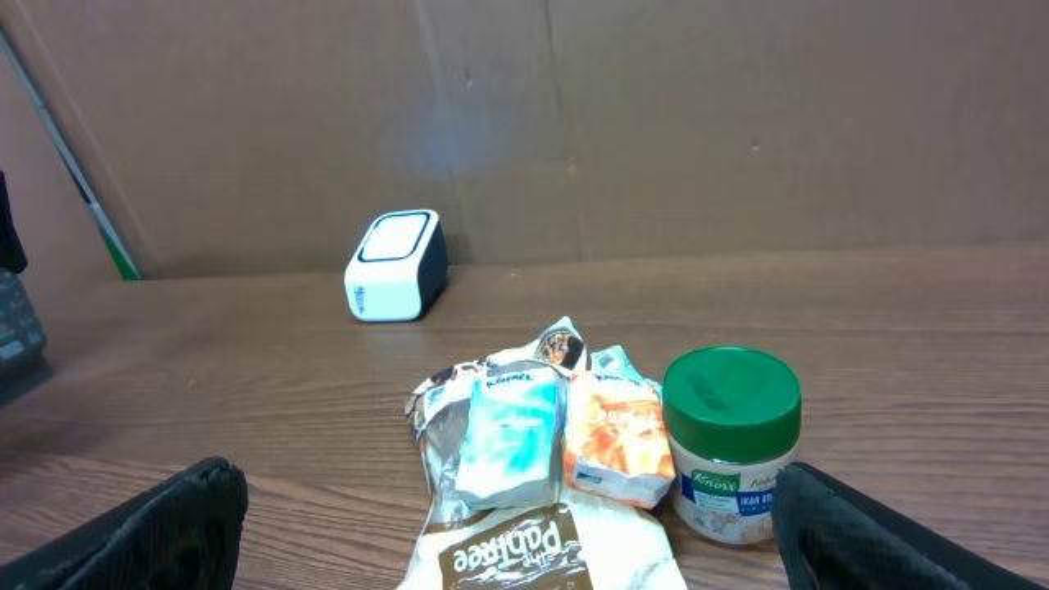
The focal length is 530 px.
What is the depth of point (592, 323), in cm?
50.4
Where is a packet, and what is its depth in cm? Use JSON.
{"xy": [617, 443], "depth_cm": 26.3}
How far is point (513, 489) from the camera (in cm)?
25.5
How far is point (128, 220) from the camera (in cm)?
89.4
